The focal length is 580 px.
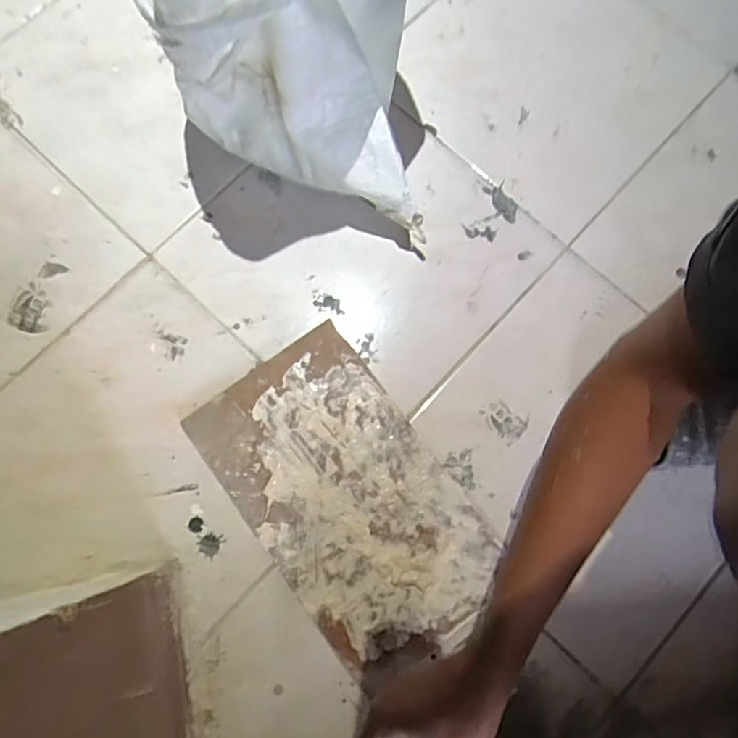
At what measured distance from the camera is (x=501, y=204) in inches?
24.10

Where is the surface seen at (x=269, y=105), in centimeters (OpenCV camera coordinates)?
(-9.4, -24.9, 54.3)

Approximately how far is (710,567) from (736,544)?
32mm

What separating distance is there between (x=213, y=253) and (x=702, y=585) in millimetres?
565

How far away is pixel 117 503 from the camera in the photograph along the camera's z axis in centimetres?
53.4

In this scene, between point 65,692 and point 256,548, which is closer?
point 65,692

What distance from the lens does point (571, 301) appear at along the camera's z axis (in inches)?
23.25

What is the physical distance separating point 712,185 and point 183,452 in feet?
2.056

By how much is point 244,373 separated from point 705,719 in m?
0.525

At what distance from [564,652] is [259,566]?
284mm

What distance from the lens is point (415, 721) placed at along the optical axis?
0.396m

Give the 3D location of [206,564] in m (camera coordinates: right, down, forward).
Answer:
(-0.148, 0.178, 0.524)

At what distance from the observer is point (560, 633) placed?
52.0 centimetres

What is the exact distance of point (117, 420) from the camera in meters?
0.547

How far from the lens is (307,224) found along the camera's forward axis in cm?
61.7

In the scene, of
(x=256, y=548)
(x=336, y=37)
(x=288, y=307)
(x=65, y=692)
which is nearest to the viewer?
(x=65, y=692)

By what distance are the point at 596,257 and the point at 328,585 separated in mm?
424

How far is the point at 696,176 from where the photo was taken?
0.637 m

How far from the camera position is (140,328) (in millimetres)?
571

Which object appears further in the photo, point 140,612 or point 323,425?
point 323,425

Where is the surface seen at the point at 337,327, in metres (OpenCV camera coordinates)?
(-0.032, -0.042, 0.578)

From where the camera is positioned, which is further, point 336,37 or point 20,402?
point 20,402

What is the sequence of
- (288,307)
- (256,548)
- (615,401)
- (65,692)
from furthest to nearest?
(288,307) → (256,548) → (615,401) → (65,692)
